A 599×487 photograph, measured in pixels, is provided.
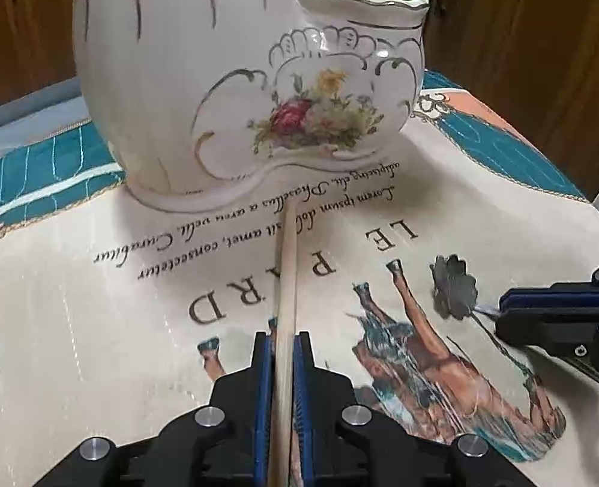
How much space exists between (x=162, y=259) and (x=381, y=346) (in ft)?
0.317

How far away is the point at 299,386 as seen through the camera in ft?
0.303

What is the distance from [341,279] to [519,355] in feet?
0.282

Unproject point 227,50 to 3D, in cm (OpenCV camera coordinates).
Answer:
(-2.4, -6.5, 11.1)

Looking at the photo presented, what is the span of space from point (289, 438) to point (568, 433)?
0.118m

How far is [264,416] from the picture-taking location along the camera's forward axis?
0.262 feet

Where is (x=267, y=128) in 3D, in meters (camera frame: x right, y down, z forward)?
(-0.013, -0.049, 0.150)

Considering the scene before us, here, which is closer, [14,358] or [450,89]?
[14,358]

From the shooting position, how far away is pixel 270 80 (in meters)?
0.130

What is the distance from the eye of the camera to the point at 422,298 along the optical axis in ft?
0.489

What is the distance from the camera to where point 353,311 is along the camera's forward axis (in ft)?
0.466

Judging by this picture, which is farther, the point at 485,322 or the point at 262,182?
the point at 262,182

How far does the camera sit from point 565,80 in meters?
0.385

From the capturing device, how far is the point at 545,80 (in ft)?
1.362

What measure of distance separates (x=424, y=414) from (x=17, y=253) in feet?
0.627

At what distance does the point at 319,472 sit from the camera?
6.5cm

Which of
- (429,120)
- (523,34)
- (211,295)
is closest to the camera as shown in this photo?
(211,295)

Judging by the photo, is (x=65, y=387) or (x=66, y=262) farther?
(x=66, y=262)

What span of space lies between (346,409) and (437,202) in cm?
14.4

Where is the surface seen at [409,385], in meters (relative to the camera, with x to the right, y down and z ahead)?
(0.040, 0.051, 0.123)

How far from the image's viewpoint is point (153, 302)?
0.135 meters

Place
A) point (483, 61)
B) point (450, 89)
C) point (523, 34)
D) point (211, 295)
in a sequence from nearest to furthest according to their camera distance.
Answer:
point (211, 295)
point (450, 89)
point (523, 34)
point (483, 61)

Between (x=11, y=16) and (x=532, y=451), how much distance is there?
1.628m
